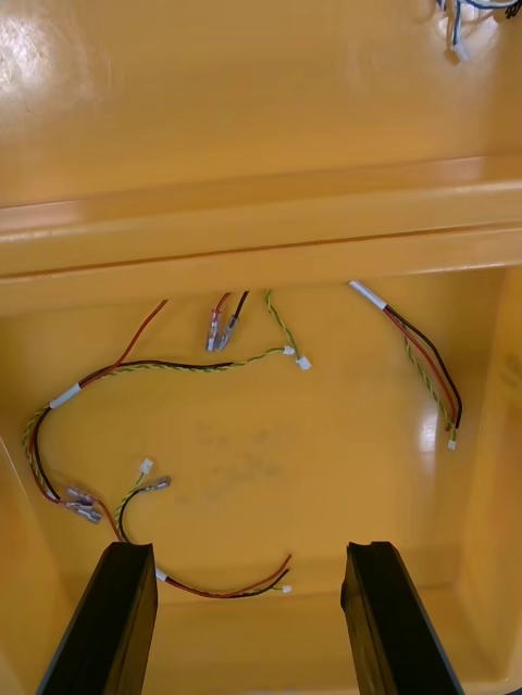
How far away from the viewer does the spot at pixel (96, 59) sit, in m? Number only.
0.182
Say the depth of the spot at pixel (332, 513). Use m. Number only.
0.296
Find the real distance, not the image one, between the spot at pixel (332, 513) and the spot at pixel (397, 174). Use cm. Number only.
22.0
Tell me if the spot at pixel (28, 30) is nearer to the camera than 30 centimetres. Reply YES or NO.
YES
